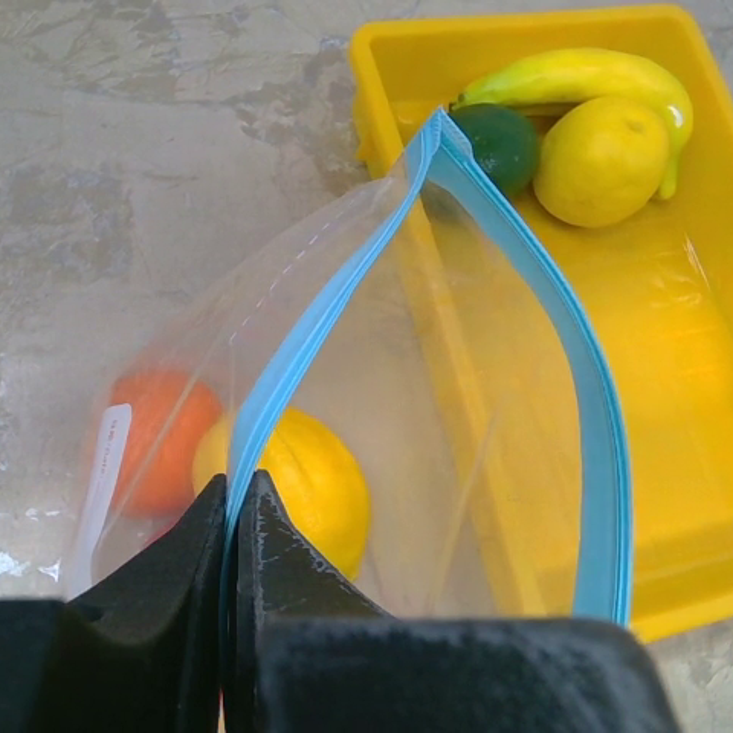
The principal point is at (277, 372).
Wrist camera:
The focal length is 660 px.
Can you work out the 3D position of the lemon relative to the camera? Please use x right, y down, z forward and give the numbers in millimeters.
(193, -127, 392)
Estimate the offset from the camera to the banana in millimeters, expressed along x right, y down, z forward.
(186, -186, 406)
